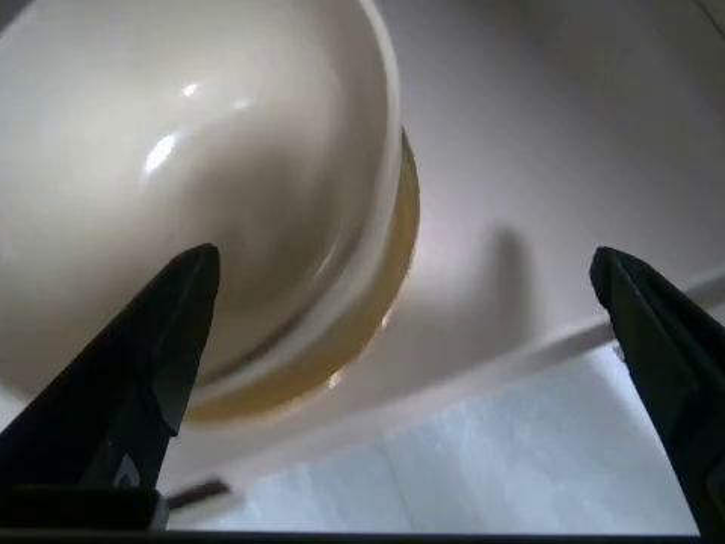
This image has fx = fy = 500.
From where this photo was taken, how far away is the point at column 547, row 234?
7.0in
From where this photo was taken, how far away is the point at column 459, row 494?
20.3in
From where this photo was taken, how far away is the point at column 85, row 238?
6.9in
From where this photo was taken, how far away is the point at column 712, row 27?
6.8in
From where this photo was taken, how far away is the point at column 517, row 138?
7.4in
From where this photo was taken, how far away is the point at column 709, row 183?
6.5in
